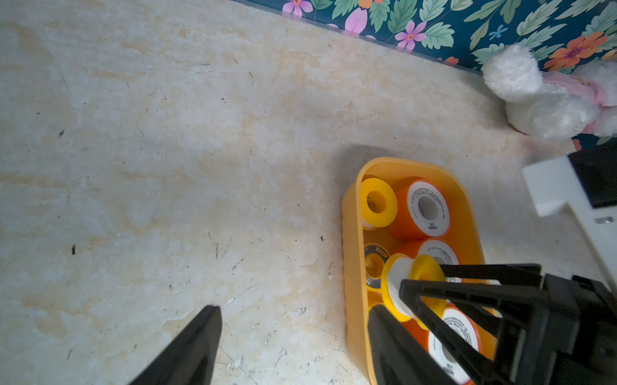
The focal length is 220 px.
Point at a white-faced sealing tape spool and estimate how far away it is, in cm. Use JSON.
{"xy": [455, 318], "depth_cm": 22.4}
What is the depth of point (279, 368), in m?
0.228
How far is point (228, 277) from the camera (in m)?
0.241
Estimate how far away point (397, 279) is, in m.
0.190
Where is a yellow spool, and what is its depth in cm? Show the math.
Location: (378, 198)
Endpoints: (375, 178), (381, 227)
Size in pixels = sqrt((381 - 375)^2 + (227 - 178)^2) = 49 px
Physical size: about 5.7 cm
Depth = focal length * physical size / size in pixels = 220 * 5.7 / 49 = 25.6 cm
